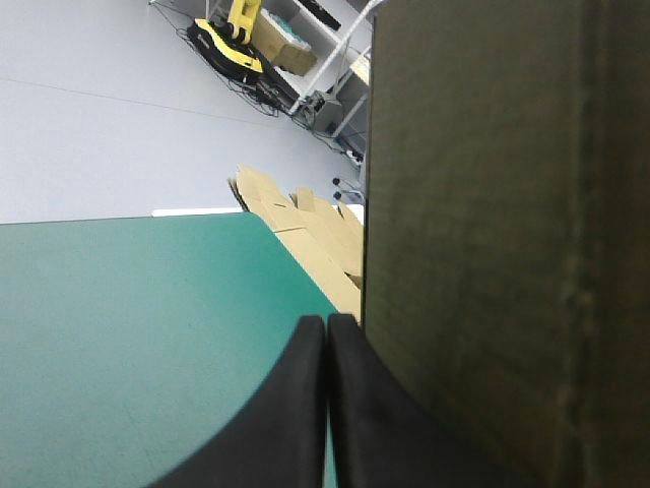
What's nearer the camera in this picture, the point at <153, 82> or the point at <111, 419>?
point at <111, 419>
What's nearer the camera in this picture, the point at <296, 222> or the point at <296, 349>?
point at <296, 349>
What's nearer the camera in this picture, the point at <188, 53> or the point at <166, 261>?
point at <166, 261>
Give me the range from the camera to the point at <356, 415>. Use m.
0.075
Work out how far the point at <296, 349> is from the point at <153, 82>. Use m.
2.729
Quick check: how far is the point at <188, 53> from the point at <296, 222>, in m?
2.221
